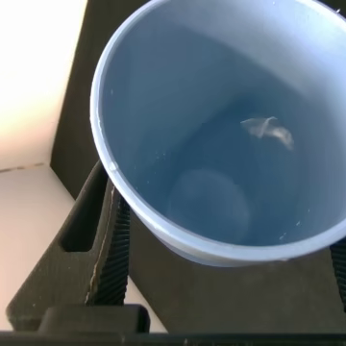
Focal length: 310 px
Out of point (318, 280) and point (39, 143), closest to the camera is point (318, 280).
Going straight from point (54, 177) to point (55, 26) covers 10.9in.
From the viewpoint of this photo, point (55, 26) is 16.7in away.
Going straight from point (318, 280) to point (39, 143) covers 19.3in.
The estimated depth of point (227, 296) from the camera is 13.9in.
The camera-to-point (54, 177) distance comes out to 23.6in.
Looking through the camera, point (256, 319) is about 13.0in away.
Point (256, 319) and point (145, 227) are 7.2in apart.
